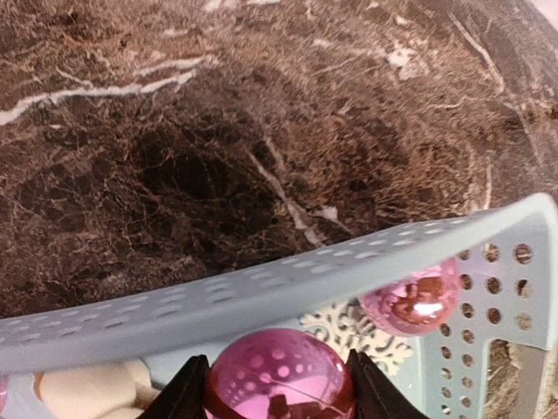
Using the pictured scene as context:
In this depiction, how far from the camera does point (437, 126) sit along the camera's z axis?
0.163 metres

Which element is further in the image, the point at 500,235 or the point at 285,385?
the point at 500,235

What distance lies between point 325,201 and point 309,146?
0.090 ft

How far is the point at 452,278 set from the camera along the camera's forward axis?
10.9 cm

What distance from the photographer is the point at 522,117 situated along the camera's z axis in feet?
0.645

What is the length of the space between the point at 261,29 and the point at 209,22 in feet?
0.089

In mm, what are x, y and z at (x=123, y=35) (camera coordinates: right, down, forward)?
(-74, -88, 120)

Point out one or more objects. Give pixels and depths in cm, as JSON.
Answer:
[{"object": "basket", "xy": [262, 298], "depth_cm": 4.9}, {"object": "ball", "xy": [279, 376], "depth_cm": 6.7}]

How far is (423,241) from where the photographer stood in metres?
0.056

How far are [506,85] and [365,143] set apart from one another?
0.184 m

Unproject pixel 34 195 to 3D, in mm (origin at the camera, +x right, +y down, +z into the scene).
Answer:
(-109, -7, 107)

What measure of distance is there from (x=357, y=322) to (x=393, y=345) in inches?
1.21

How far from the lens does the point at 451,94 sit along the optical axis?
6.67 inches

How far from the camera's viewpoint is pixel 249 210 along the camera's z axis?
13.2 centimetres

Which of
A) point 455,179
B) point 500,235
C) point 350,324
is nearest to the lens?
point 500,235

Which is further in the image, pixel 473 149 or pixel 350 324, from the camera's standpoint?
pixel 473 149

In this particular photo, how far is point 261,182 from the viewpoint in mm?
134

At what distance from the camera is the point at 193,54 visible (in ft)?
0.420
